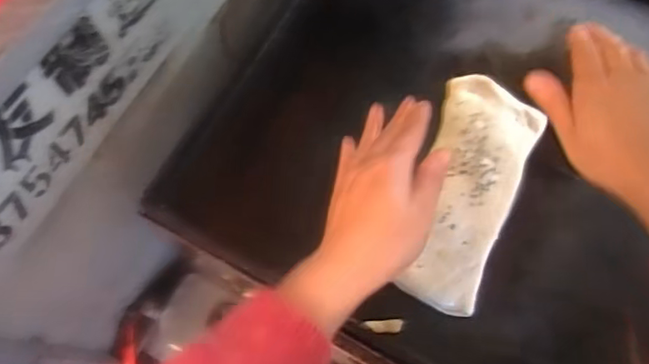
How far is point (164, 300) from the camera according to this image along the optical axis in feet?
2.40

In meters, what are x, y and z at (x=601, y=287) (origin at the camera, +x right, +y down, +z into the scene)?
(0.232, 0.088, 0.489)

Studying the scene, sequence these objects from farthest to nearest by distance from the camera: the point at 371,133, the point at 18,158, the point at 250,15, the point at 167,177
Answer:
1. the point at 250,15
2. the point at 167,177
3. the point at 371,133
4. the point at 18,158

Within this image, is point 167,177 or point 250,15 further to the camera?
point 250,15

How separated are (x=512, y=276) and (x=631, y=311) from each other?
93 millimetres

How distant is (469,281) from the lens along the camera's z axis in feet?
1.57

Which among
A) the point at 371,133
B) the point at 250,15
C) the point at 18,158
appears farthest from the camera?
the point at 250,15

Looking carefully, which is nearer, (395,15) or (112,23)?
(112,23)

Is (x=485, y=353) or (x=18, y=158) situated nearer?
(x=18, y=158)

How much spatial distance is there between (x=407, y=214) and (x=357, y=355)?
0.523 ft

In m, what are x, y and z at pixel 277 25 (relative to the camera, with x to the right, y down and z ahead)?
(-0.049, -0.163, 0.553)

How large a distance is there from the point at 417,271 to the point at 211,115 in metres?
0.24

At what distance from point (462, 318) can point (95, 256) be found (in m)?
0.37

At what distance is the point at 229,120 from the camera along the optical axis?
0.53 m

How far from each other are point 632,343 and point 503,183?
0.16m

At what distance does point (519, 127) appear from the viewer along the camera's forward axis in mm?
532

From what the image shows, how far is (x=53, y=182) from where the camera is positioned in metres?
0.42

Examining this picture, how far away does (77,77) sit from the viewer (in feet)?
1.23

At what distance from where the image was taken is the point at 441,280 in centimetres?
46.9

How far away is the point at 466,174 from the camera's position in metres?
0.50

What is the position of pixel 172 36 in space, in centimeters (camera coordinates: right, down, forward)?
(-13.8, -13.2, 47.6)

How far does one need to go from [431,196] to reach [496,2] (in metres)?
0.34

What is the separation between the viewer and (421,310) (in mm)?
472
